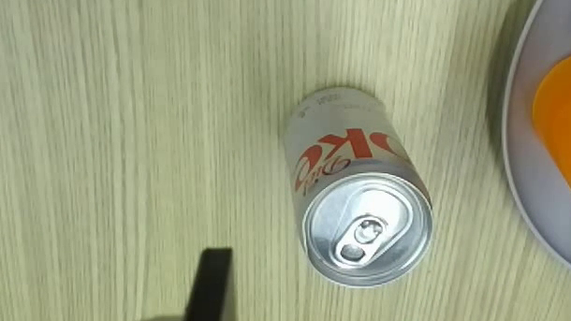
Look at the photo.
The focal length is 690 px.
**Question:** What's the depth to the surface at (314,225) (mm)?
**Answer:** 274

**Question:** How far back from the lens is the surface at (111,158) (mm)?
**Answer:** 375

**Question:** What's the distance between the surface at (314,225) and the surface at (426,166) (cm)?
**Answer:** 13.0

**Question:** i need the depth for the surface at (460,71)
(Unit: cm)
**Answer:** 36.1

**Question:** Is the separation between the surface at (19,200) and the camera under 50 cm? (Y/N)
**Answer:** Y

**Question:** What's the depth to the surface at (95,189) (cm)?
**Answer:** 38.3

